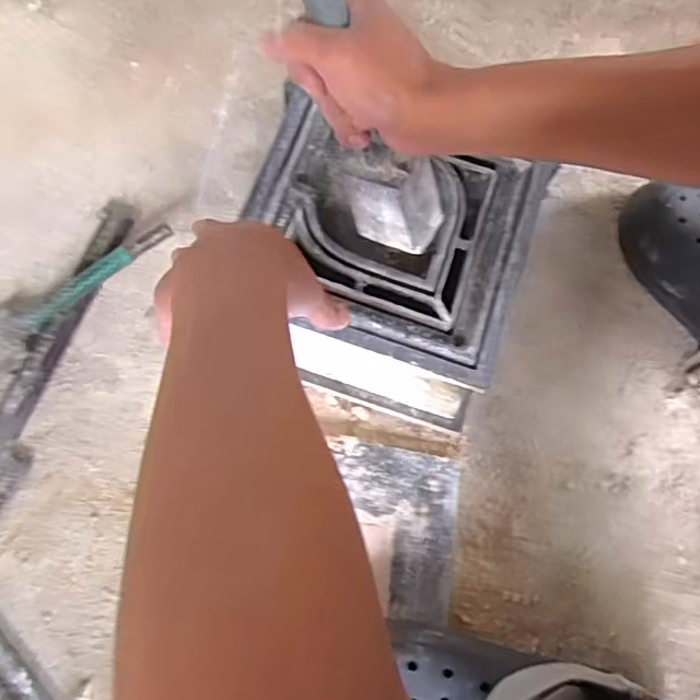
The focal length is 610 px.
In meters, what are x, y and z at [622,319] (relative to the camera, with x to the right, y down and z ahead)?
(0.282, -0.031, 0.633)

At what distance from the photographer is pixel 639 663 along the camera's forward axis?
1.750 feet

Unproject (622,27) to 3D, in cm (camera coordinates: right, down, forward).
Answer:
(33.1, -39.1, 74.4)

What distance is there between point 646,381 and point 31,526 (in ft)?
1.98

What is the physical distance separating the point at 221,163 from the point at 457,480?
40.7 centimetres

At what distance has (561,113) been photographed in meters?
0.33

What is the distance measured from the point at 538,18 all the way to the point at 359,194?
0.46 meters

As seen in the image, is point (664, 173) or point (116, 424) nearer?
point (664, 173)

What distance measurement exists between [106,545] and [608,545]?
1.500ft

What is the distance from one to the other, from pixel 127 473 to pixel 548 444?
399 millimetres

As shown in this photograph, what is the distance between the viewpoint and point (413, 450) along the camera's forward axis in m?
0.59

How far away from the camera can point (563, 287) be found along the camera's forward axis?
64.1 cm

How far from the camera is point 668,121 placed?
312 mm

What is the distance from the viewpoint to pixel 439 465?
574 millimetres

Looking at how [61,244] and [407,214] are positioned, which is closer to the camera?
[407,214]

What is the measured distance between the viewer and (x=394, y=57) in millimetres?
337

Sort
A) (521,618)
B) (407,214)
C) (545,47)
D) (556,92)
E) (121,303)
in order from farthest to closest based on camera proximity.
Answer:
1. (545,47)
2. (121,303)
3. (521,618)
4. (407,214)
5. (556,92)

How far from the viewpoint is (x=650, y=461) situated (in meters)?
0.59

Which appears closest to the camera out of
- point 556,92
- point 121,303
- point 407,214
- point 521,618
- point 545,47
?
point 556,92

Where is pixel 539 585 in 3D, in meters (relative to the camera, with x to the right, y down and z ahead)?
(0.173, 0.215, 0.558)

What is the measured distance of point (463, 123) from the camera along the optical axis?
342mm

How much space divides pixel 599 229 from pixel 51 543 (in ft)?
2.04

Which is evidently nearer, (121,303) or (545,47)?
(121,303)
